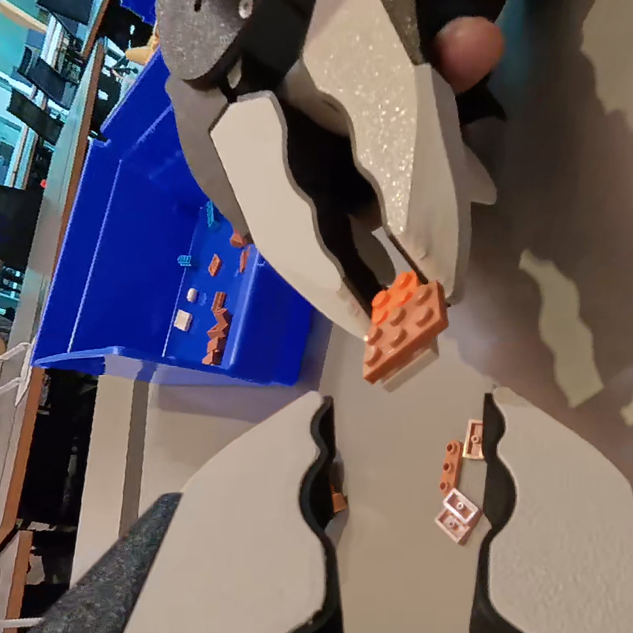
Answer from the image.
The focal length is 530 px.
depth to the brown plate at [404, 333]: 12 centimetres.
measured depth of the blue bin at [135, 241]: 57 centimetres.
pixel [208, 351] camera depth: 44 centimetres.
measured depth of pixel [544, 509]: 8 centimetres.
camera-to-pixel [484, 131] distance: 27 centimetres.
